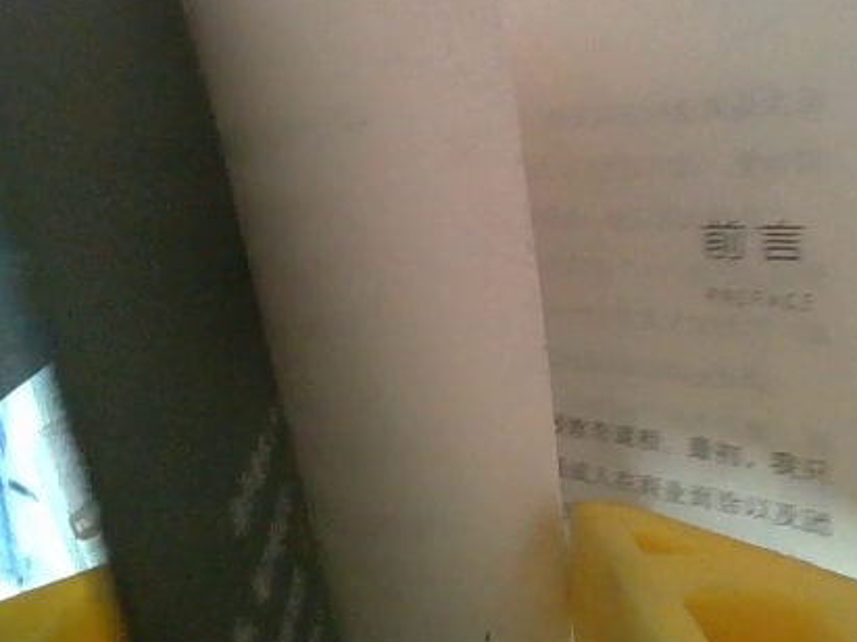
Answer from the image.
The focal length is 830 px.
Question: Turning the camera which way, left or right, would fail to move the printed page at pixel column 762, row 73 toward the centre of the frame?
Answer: left

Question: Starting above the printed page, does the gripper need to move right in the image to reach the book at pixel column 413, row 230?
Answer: no

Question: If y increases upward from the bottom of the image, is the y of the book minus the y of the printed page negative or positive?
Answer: negative

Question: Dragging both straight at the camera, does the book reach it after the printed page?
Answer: no

